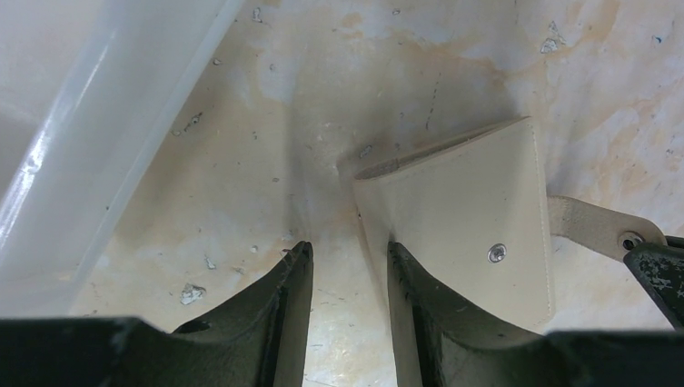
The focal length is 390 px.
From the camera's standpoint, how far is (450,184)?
0.146 meters

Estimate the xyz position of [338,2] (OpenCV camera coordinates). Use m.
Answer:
(-0.001, -0.062, 0.128)

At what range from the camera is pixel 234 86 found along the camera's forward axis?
12.8cm

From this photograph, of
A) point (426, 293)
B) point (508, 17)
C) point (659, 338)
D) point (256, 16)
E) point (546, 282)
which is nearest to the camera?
point (659, 338)

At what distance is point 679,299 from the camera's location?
0.428ft

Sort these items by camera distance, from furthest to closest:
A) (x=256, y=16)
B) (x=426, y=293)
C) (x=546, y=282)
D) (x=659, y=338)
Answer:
1. (x=546, y=282)
2. (x=256, y=16)
3. (x=426, y=293)
4. (x=659, y=338)

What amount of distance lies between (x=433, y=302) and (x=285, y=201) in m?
0.076

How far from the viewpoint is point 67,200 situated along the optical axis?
0.412ft

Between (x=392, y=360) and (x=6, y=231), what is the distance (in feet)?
0.537

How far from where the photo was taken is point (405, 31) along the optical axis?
138mm

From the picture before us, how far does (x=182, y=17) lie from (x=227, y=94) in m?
0.025

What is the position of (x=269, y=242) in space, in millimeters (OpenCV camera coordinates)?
(-28, 19, 151)

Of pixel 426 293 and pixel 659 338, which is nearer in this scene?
pixel 659 338

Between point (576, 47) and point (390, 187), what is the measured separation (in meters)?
0.100

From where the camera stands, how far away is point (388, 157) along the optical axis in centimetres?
15.3

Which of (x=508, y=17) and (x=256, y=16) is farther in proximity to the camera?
(x=508, y=17)

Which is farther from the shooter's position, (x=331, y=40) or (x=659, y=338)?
(x=331, y=40)

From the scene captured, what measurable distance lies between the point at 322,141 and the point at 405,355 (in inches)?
3.08

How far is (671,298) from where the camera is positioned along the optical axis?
13.3cm

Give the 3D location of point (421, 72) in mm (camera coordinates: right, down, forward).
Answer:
(30, -45, 145)

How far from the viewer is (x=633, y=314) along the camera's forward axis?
9.40 inches

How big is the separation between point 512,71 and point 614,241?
0.262 feet

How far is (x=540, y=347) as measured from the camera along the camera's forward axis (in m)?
0.037
